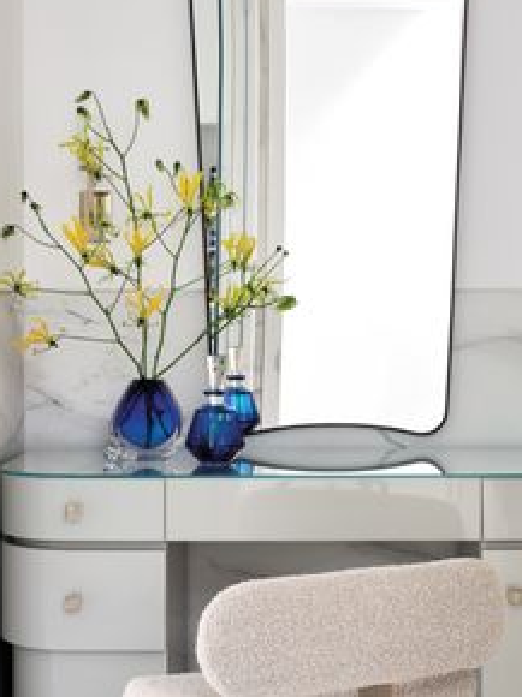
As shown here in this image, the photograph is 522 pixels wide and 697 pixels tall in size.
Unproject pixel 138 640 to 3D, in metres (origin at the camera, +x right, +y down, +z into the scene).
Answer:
(-0.25, 0.59, 3.14)

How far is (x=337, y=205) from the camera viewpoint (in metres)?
3.47

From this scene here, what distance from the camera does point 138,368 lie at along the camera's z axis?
11.6 ft

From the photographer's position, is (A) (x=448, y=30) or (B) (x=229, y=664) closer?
(B) (x=229, y=664)

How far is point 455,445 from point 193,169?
874 mm

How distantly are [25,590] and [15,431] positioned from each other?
47 cm

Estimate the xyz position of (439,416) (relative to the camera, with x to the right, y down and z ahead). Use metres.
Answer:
(0.41, 0.16, 3.48)

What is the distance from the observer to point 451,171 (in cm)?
344

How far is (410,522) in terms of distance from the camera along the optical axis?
3.10m

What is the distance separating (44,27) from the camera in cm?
354

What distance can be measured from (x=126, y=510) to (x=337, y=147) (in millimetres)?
957

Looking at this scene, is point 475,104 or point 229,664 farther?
point 475,104

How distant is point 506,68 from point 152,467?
1.21 metres

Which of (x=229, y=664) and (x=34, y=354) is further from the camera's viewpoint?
(x=34, y=354)

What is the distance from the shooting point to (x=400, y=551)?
142 inches

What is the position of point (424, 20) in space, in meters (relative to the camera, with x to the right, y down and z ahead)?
(0.37, -0.74, 3.45)

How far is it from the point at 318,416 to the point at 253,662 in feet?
3.67

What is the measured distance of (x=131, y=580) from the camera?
3132 mm

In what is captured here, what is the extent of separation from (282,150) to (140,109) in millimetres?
368

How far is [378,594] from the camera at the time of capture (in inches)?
98.8

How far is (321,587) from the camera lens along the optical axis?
8.13 ft
